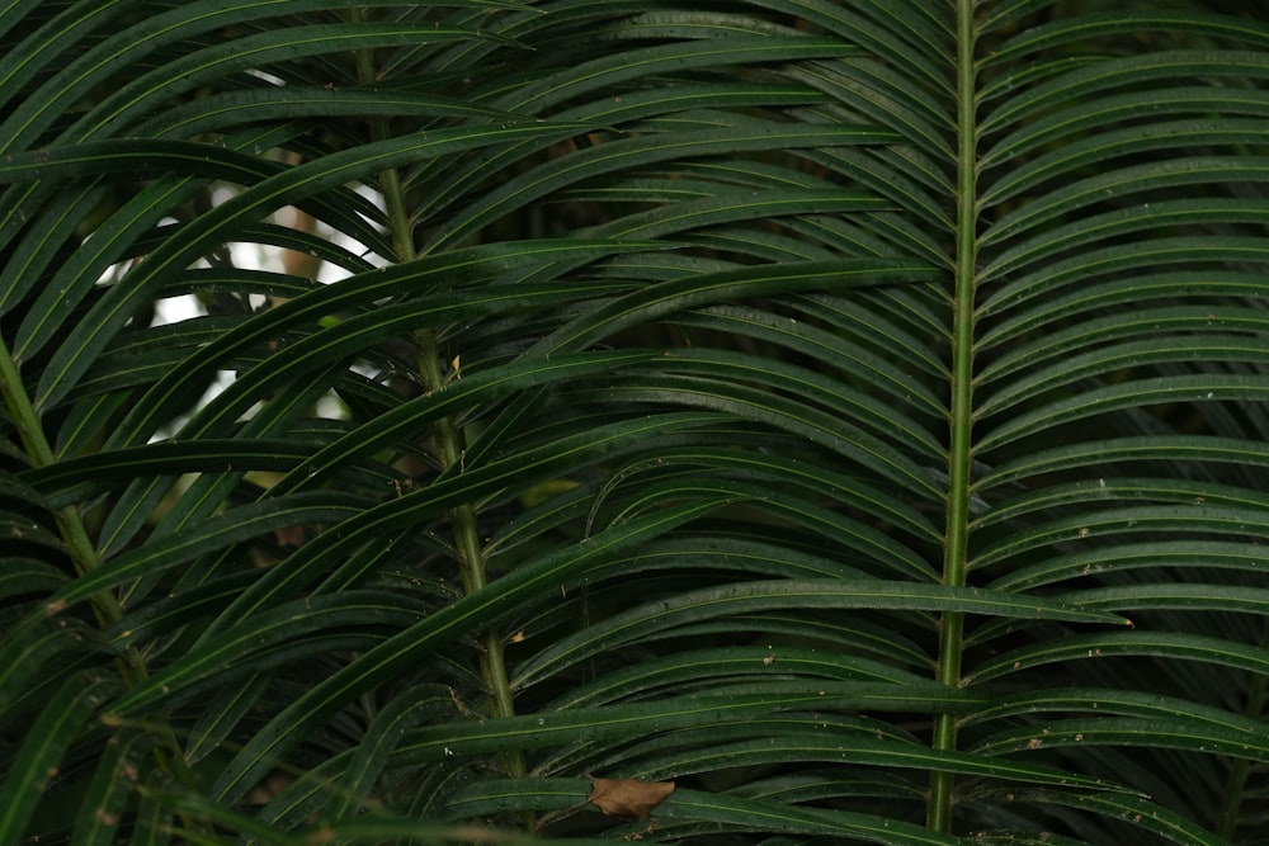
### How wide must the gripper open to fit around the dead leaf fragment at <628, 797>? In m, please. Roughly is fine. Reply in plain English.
The physical width of the dead leaf fragment at <628, 797> comes out to 0.02 meters.

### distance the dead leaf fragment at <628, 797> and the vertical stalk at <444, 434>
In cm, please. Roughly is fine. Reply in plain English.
The 3D distance between the dead leaf fragment at <628, 797> and the vertical stalk at <444, 434> comes to 27 centimeters.

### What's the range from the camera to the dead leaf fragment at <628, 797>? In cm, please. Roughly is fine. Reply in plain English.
The dead leaf fragment at <628, 797> has a depth from the camera of 110 centimeters.

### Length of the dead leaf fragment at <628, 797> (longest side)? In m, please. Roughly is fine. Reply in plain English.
The real-world length of the dead leaf fragment at <628, 797> comes to approximately 0.05 meters.

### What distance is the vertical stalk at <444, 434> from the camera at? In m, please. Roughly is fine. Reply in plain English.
In camera coordinates, the vertical stalk at <444, 434> has a depth of 1.23 meters.

